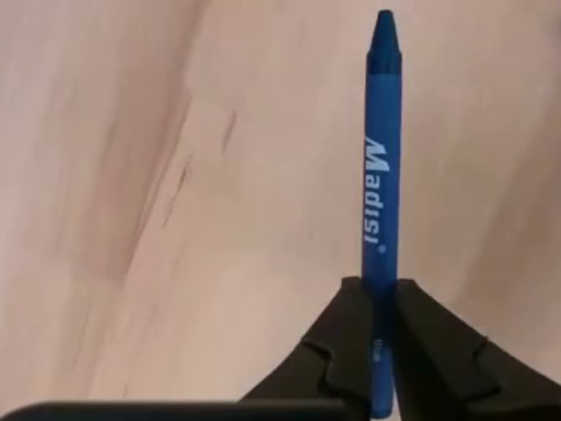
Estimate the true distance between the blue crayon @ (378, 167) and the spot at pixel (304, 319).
0.088 meters
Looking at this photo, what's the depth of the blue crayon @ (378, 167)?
0.095 meters
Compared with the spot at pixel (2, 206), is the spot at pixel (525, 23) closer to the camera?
yep
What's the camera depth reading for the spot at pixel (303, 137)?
0.161 meters
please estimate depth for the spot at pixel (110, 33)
0.171 meters
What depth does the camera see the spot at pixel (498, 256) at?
0.152 meters
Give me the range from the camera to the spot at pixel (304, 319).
0.168 meters
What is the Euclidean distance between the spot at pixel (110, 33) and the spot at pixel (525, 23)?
0.135 meters
